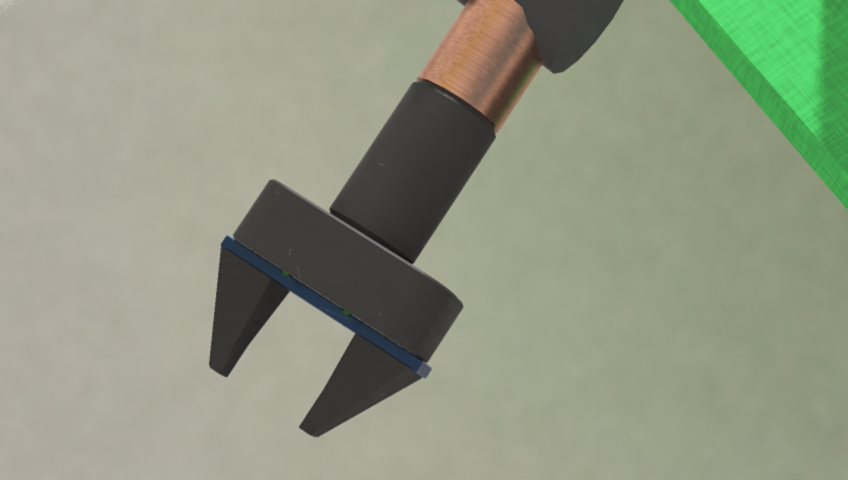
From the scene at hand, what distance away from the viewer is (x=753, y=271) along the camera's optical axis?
1825mm

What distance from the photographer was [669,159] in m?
1.87

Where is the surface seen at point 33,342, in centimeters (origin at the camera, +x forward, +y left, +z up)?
(180.2, 40.7, -10.7)

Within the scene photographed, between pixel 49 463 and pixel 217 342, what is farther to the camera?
pixel 49 463

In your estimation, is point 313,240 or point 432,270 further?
point 432,270

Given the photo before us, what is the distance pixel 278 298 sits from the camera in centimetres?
80.8

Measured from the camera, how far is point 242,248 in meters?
0.80

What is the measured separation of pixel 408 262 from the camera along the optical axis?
30.11 inches

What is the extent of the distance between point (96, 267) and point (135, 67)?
23.7 cm

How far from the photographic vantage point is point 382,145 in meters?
0.79

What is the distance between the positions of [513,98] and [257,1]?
1189 mm

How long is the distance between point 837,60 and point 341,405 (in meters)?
0.41

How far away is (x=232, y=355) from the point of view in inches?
31.25

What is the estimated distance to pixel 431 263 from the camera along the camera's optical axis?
1830 millimetres

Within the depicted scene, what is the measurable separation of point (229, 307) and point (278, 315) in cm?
102.0

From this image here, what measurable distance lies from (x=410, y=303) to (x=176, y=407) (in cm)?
105.5

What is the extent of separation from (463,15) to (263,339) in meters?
1.04

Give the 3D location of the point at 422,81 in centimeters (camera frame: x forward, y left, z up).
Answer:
(79.5, 0.1, 7.3)

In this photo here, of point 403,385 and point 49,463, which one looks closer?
point 403,385

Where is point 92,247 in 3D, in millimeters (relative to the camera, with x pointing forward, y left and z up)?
(1839, 353, -8)

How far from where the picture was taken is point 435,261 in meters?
1.83
